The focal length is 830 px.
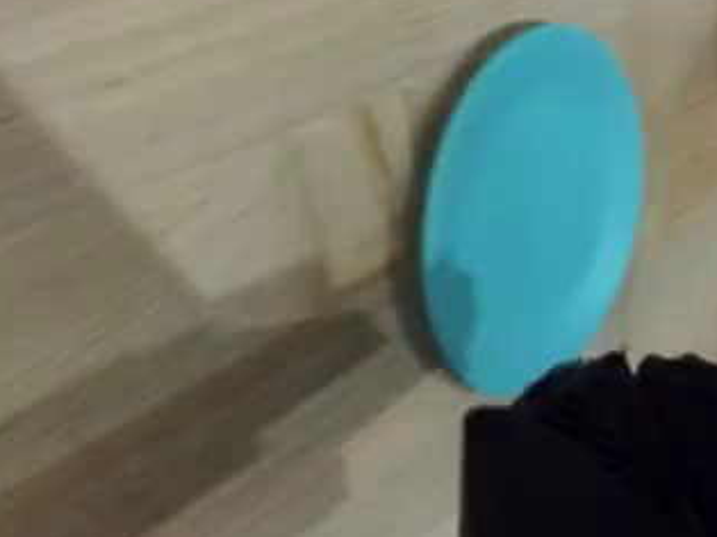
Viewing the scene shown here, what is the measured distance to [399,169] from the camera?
0.710ft

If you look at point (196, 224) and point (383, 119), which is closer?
point (196, 224)

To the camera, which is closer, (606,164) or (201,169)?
(201,169)

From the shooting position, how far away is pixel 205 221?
7.06 inches

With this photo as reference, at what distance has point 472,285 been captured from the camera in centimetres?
23.9

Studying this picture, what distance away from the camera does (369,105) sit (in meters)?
0.205

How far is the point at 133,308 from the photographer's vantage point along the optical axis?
17.1cm

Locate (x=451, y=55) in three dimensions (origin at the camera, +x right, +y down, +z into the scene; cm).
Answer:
(2.5, -5.6, 22.2)

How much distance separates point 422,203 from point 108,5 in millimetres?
97

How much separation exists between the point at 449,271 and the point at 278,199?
60 mm

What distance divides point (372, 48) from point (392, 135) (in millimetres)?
22

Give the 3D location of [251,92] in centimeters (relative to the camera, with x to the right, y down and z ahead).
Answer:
(-2.2, -3.7, 18.1)

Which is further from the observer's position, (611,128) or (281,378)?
(611,128)

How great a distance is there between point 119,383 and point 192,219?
0.036m

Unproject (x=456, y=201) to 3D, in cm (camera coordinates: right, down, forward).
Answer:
(2.7, -1.8, 22.5)

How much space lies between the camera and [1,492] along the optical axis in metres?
0.159

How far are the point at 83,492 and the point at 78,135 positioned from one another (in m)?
0.070

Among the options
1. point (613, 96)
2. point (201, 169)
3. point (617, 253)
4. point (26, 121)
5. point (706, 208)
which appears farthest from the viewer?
point (706, 208)

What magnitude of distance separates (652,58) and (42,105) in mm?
221

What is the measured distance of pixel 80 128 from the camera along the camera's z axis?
0.157m

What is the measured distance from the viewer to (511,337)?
0.847 feet

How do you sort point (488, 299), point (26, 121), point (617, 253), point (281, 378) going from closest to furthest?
point (26, 121) → point (281, 378) → point (488, 299) → point (617, 253)

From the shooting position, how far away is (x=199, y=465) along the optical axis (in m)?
0.190
